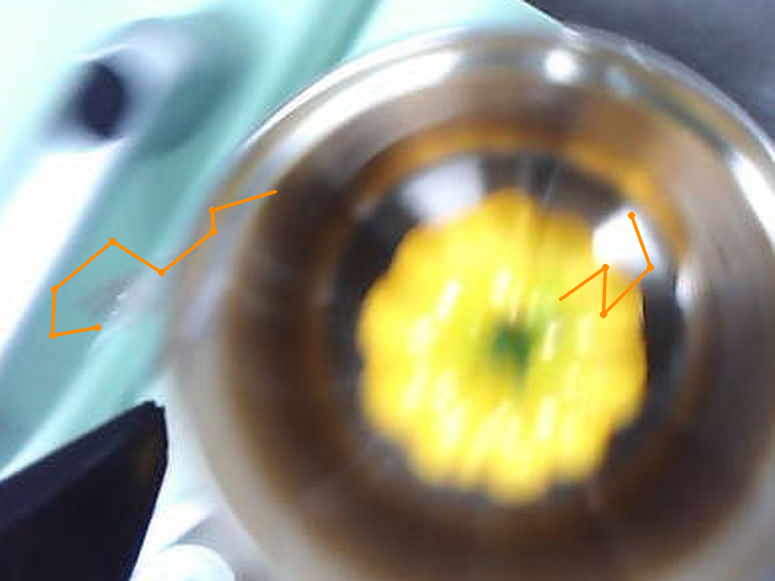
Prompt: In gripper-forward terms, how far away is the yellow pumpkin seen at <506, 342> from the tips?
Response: 10.0cm

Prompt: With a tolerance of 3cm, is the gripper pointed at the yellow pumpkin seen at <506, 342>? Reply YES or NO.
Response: NO

